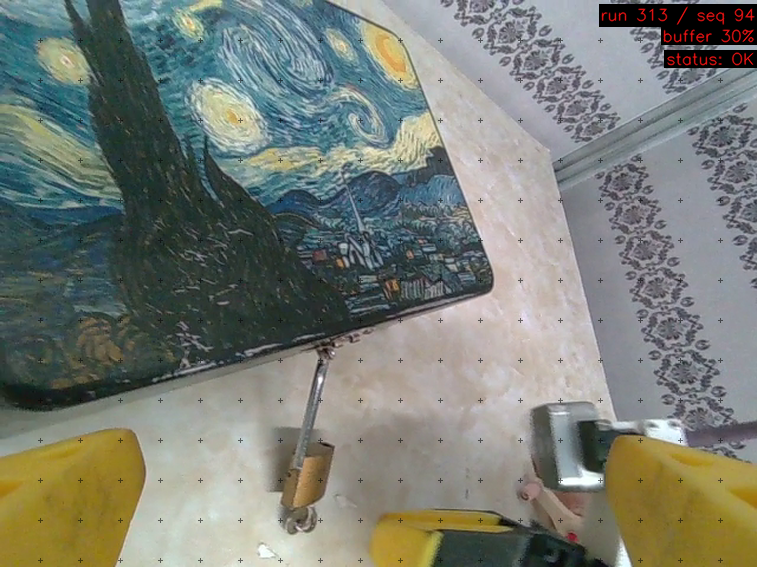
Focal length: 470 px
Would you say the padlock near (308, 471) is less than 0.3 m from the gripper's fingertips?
yes
